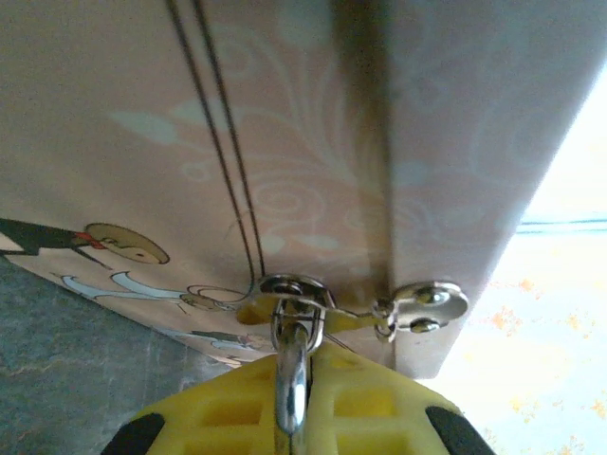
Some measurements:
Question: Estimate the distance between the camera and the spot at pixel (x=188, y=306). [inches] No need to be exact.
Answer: 4 inches

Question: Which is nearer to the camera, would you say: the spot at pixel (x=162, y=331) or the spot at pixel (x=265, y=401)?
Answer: The spot at pixel (x=265, y=401)

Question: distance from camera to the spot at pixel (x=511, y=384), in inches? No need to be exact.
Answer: 25 inches

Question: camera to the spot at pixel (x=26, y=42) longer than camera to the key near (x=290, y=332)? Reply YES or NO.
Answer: NO

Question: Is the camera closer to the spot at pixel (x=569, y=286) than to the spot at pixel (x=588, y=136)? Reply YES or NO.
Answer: NO

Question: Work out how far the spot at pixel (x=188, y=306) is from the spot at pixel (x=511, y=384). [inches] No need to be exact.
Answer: 28 inches

